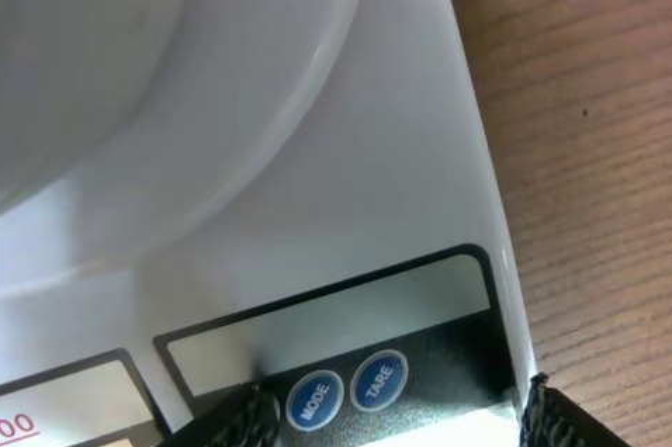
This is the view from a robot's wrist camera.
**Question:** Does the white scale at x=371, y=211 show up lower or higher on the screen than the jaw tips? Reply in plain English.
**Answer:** In the picture, the white scale at x=371, y=211 appears higher than the jaw tips.

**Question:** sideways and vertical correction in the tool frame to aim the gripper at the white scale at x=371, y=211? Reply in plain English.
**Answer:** The alignment correction needed for the white scale at x=371, y=211 in the end effector's frame is 0.5 cm to the left and 4.1 cm up.

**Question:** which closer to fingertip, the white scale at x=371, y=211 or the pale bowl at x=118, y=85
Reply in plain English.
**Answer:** Weighing the white scale at x=371, y=211 against the pale bowl at x=118, y=85, the one closer to the hand is the white scale.

